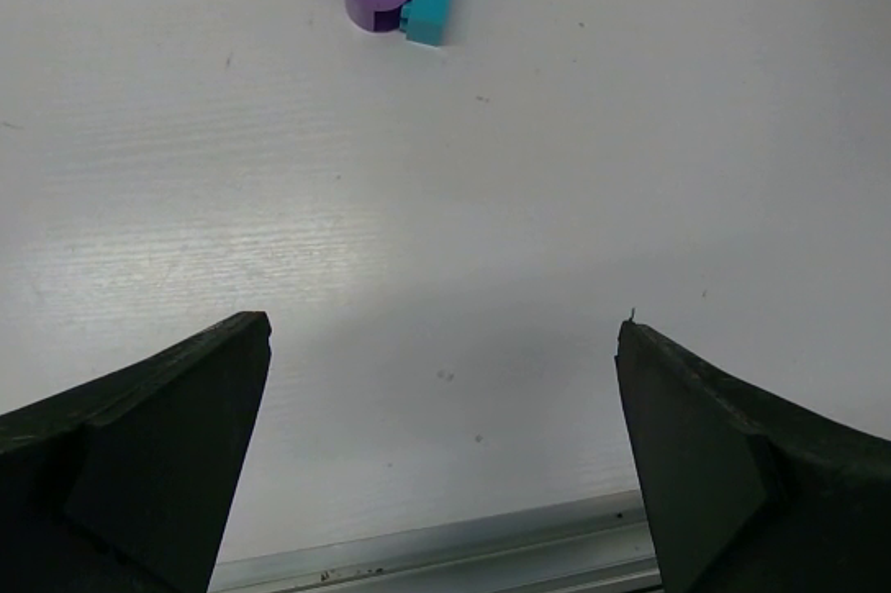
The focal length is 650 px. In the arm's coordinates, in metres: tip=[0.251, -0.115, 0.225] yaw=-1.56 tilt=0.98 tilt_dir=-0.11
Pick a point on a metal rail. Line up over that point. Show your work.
Metal rail: at (465, 565)
Going straight down, the gripper lands at: (389, 321)
Gap right in the picture ≈ 0.045 m
Gap up in the picture ≈ -0.139 m
Picture right, in the arm's axes = (cos(yaw), sin(yaw)) = (cos(-1.56), sin(-1.56)) = (0.011, -1.000)
Picture up, in the arm's axes = (-sin(yaw), cos(yaw)) = (1.000, 0.011)
Move = gap right · picture right + gap up · picture up = 0.045 · (0.011, -1.000) + (-0.139) · (1.000, 0.011) = (-0.139, -0.047) m
Target = tip + move = (0.251, -0.115) + (-0.139, -0.047) = (0.112, -0.162) m
Distance to move = √((-0.139)² + (-0.047)²) = 0.147 m
Lined up to begin with (within 0.02 m)? 0.147 ≥ 0.02, so no
